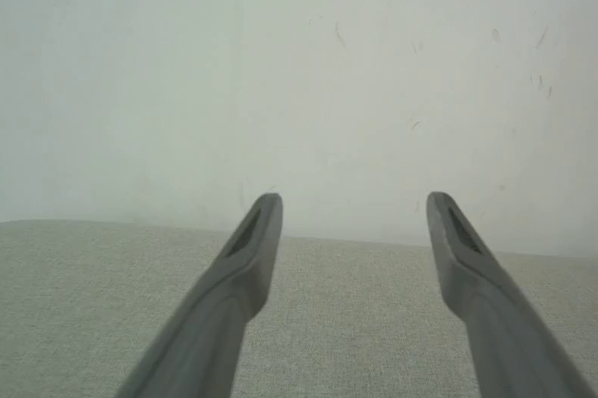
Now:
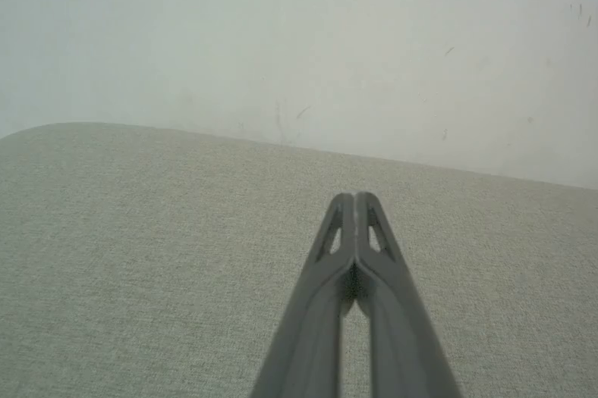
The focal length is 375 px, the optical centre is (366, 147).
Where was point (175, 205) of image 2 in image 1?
[109, 335]
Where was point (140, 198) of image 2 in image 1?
[69, 327]
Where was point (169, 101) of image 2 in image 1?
[121, 188]
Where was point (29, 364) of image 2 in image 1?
out of view
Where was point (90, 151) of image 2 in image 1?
[21, 262]
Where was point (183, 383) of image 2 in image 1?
out of view
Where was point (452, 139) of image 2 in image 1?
[424, 213]
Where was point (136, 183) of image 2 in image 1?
[67, 306]
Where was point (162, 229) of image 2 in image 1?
[89, 372]
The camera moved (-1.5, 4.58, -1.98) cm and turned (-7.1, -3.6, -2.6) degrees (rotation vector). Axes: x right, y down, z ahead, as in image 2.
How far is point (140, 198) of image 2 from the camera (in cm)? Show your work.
Match in image 1: (69, 327)
Lens distortion: too large to triangulate
Depth by eye ≈ 31.5 cm
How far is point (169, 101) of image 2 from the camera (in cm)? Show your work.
Match in image 1: (121, 188)
Lens distortion: small
Corrected for the turn = (121, 188) rotated by (7.1, 3.6, 2.6) degrees = (154, 131)
Shift in y = 131 - 101 = 30 px
Pixels from centre = 131 - 147 = -16 px
Depth = (focal length × move down - pixels from centre × move ahead) / shift = (375 × 4.58 - (-16) × (-1.98)) / 30 = (1717.5 - 31.68) / 30 = 1685.82 / 30 = 56.2 cm
